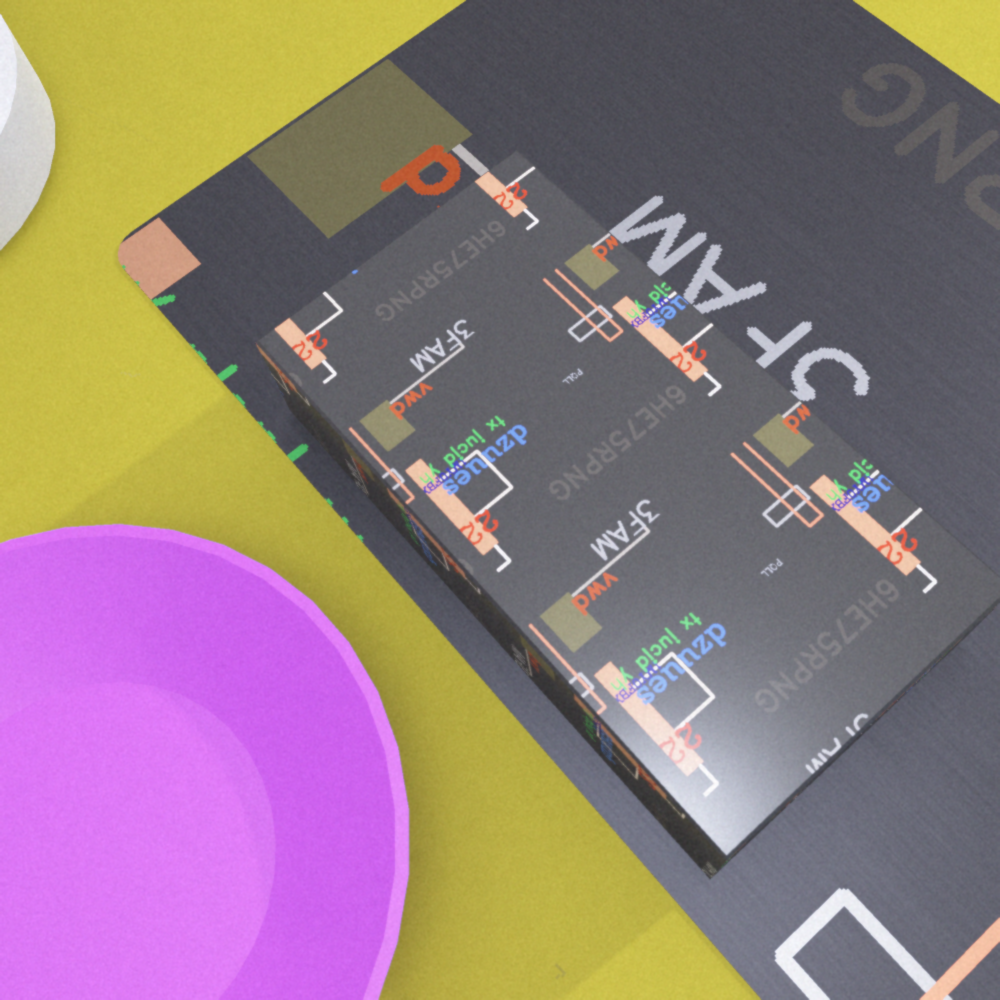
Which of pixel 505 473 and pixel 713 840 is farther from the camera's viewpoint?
pixel 505 473

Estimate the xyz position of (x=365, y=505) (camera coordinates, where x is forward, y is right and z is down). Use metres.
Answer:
(0.317, -0.036, 0.001)

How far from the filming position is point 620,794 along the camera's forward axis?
11.06 inches

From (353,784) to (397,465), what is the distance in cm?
7.5

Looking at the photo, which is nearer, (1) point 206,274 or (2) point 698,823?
(2) point 698,823

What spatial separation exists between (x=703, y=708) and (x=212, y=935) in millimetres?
126

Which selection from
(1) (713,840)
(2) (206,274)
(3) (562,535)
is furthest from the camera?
(2) (206,274)

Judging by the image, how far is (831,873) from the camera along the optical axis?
270 mm

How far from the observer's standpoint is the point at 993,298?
1.073ft

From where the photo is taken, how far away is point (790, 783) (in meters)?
0.241

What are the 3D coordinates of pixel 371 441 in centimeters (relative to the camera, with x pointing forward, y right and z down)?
(28.1, -3.1, -1.4)

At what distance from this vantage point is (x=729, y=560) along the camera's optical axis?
10.30 inches

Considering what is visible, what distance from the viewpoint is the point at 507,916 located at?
10.74 inches

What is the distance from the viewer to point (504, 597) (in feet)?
0.861

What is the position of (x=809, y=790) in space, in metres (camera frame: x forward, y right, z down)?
(0.278, 0.074, 0.069)

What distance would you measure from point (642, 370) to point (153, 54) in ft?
0.715

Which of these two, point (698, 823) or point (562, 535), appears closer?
point (698, 823)

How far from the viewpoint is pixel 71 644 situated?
29.8cm

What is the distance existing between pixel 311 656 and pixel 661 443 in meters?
0.098

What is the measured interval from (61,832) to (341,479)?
0.371 feet

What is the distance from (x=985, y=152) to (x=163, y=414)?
0.830 ft

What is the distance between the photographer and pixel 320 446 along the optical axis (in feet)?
1.066

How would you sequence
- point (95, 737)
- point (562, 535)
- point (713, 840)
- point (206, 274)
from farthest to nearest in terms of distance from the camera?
point (206, 274) → point (95, 737) → point (562, 535) → point (713, 840)
